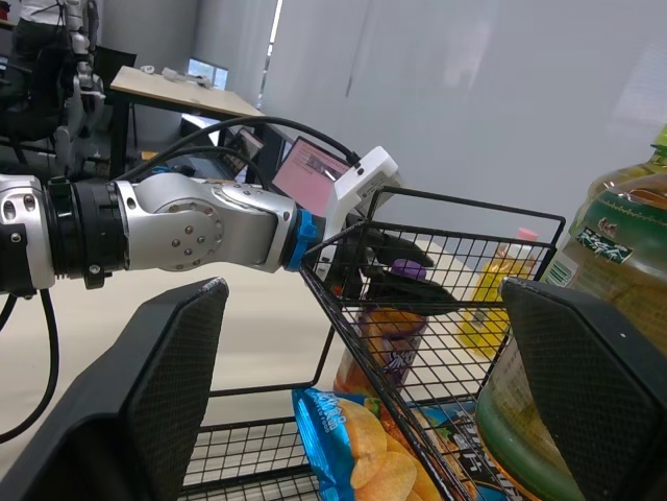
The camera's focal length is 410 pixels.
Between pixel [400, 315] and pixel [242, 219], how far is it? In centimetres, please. around 14.3 centimeters
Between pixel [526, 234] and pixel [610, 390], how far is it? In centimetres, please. around 54.8 centimeters
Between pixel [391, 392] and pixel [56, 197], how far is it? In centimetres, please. around 21.2 centimeters
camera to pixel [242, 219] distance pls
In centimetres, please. around 27.8 centimeters
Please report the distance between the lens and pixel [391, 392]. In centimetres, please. around 15.8 centimeters
